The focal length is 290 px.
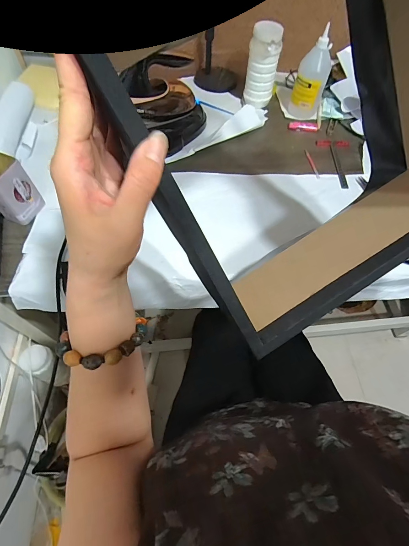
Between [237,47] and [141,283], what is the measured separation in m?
0.782

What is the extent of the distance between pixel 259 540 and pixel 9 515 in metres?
0.796

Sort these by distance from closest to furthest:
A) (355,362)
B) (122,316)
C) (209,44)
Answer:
(122,316) < (209,44) < (355,362)

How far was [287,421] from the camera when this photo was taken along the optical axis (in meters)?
0.293

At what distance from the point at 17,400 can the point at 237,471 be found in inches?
30.47

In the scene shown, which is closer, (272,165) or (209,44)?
(272,165)

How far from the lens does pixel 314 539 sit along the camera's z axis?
0.171 meters

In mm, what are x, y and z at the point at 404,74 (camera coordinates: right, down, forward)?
(233, -231, 336)

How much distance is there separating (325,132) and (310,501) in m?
0.822

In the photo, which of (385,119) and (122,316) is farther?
(385,119)

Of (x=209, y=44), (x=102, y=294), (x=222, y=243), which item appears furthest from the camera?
(x=209, y=44)

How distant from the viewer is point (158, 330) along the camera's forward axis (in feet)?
3.920

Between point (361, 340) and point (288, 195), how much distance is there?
0.823m

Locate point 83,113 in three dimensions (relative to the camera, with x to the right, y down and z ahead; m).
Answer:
(-0.073, -0.096, 0.174)

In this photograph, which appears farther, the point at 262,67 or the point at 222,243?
the point at 262,67

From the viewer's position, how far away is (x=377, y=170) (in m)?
0.451

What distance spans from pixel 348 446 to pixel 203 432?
0.134 meters

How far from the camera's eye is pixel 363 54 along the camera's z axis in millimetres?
375

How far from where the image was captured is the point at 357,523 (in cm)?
16.8

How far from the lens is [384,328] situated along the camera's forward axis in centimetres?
114.5

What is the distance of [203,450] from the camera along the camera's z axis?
0.864ft

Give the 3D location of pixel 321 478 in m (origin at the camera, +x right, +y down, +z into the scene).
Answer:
(0.086, 0.151, 0.212)

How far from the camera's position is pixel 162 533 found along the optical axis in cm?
18.9
